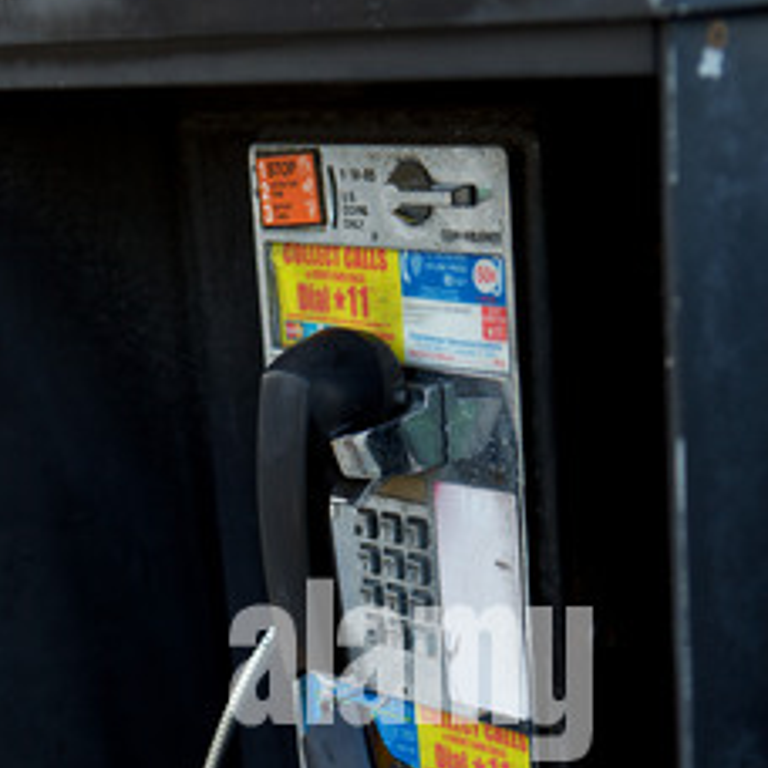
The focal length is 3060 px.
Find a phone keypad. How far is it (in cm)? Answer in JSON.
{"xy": [392, 591], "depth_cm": 128.4}
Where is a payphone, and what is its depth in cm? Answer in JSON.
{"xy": [416, 675], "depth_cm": 129.1}
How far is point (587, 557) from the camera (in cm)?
120.8
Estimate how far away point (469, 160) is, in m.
1.175
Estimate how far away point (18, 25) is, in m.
1.180
